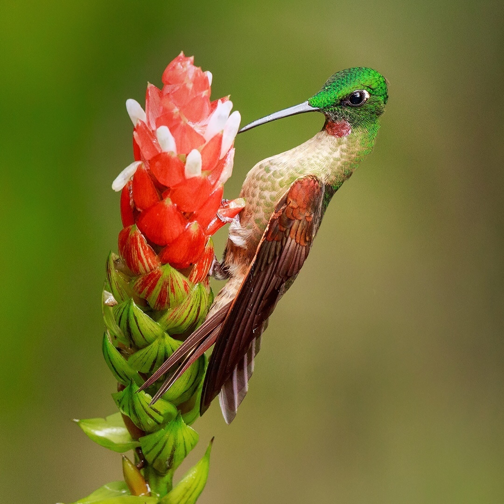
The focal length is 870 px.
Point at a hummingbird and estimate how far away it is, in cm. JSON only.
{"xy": [276, 234], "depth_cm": 25.6}
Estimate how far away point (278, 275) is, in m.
0.25
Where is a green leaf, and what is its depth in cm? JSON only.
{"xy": [108, 432], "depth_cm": 22.8}
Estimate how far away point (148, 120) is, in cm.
21.1
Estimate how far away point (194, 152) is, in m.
0.21
